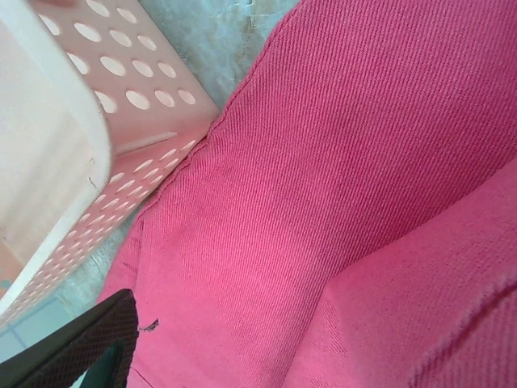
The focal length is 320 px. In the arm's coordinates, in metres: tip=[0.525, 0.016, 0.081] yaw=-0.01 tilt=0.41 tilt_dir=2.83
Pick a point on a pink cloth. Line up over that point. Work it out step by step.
Pink cloth: pixel (354, 165)
Spot straight below the gripper: (317, 218)
Gap right in the image ≈ 0.016 m
Gap up in the image ≈ 0.030 m
Image right, in the arm's axes = (cos(yaw), sin(yaw)) = (cos(-0.01), sin(-0.01)) = (1.000, -0.010)
Image up, in the arm's axes = (-sin(yaw), cos(yaw)) = (0.010, 1.000)
Move = gap right * image right + gap up * image up = 0.016 * (1.000, -0.010) + 0.030 * (0.010, 1.000) = (0.016, 0.030) m
Goal = tip + move = (0.525, 0.016) + (0.016, 0.030) = (0.541, 0.046) m
Distance to move = sqrt(0.016^2 + 0.030^2) = 0.034 m
Lined up already (within 0.02 m)? 0.034 >= 0.02, so no
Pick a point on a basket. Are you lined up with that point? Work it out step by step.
Basket: pixel (83, 113)
Spot straight below the gripper: (317, 218)
Gap right in the image ≈ -0.047 m
Gap up in the image ≈ 0.057 m
Image right, in the arm's axes = (cos(yaw), sin(yaw)) = (cos(-0.01), sin(-0.01)) = (1.000, -0.010)
Image up, in the arm's axes = (-sin(yaw), cos(yaw)) = (0.010, 1.000)
Move = gap right * image right + gap up * image up = -0.047 * (1.000, -0.010) + 0.057 * (0.010, 1.000) = (-0.046, 0.057) m
Goal = tip + move = (0.525, 0.016) + (-0.046, 0.057) = (0.479, 0.073) m
Distance to move = sqrt((-0.046)^2 + 0.057^2) = 0.073 m
Lined up (within 0.02 m)? 0.073 >= 0.02, so no
